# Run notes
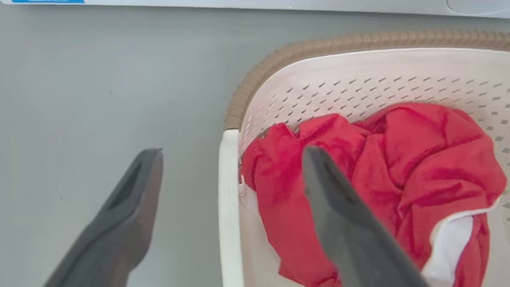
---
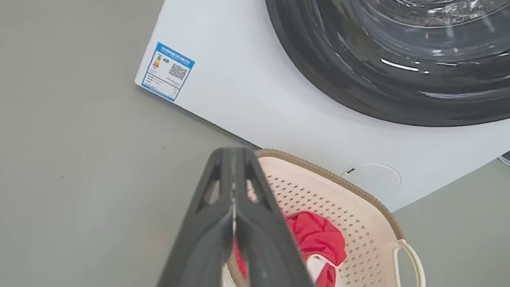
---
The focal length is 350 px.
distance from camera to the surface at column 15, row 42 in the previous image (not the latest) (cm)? about 33.5 cm
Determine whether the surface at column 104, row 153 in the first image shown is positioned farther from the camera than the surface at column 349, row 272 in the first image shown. yes
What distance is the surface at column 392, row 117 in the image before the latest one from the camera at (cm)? about 32.0 cm
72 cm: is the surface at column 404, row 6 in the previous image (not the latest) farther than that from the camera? no
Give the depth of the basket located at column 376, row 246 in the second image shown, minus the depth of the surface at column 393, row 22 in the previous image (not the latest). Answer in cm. 20.5 cm
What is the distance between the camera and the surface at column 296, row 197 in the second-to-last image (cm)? about 32.0 cm
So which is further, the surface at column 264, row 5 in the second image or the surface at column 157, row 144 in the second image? the surface at column 157, row 144 in the second image
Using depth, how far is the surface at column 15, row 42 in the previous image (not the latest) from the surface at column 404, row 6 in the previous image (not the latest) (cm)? about 40.3 cm
